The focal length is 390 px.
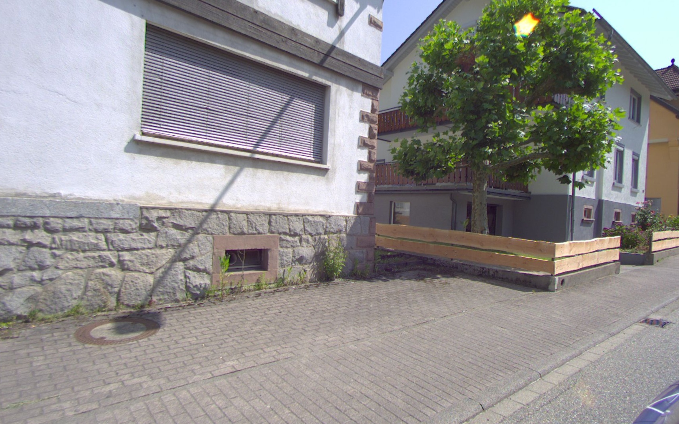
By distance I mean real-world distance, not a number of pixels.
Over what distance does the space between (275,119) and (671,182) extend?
89.1 feet

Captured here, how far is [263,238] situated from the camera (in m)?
5.87

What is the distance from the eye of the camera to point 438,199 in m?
12.9

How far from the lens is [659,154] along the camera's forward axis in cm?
2384

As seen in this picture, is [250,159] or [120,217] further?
[250,159]

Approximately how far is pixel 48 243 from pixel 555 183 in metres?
14.5

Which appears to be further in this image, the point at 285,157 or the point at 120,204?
the point at 285,157

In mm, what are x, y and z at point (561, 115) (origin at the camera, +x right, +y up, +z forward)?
(4901, 2053, 8580)

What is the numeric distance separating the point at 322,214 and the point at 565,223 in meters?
10.5

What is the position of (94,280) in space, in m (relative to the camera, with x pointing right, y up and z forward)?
(-2.70, -0.73, 4.36)

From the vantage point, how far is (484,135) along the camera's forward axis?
792cm

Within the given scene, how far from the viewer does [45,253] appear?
13.4 ft

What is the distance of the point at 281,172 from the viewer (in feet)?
20.2

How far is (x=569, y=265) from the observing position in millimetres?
7627

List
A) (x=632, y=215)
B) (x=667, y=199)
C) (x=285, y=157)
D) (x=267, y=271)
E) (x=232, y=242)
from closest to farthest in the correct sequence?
(x=232, y=242)
(x=267, y=271)
(x=285, y=157)
(x=632, y=215)
(x=667, y=199)

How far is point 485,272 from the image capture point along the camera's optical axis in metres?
7.86

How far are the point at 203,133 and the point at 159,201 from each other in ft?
3.54

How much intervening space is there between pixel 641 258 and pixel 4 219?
48.6ft

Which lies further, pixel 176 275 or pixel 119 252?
pixel 176 275

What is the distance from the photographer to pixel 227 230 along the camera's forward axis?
5.47 metres

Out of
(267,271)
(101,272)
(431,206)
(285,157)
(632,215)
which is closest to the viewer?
(101,272)

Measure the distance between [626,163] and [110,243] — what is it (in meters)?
19.4

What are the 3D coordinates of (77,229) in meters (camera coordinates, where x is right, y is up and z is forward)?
(-2.82, -0.19, 4.26)
